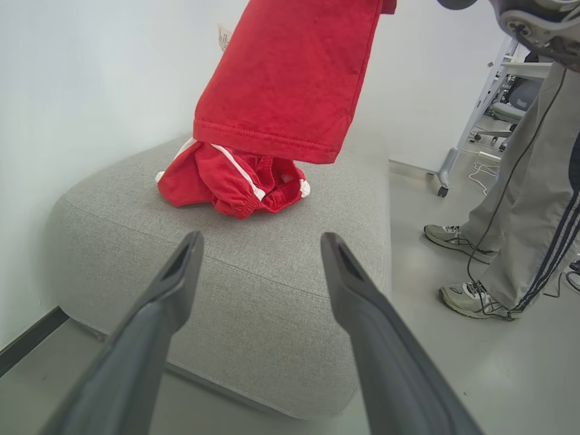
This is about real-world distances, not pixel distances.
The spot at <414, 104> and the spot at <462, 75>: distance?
Approx. 0.25 m
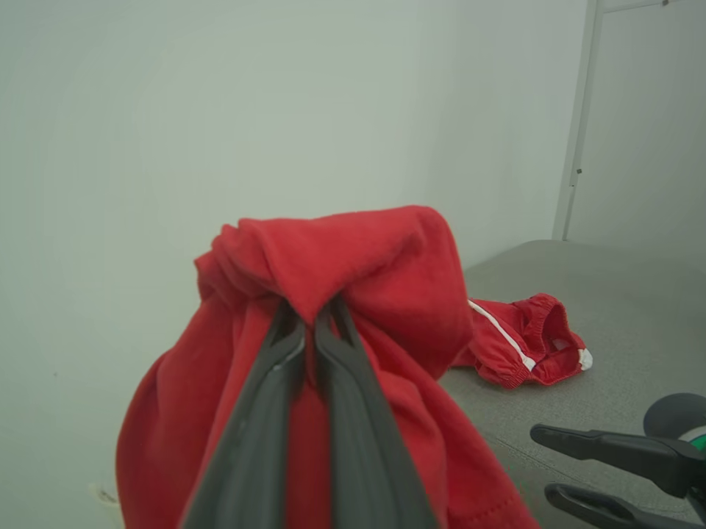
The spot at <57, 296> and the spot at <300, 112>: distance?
Approx. 0.43 m
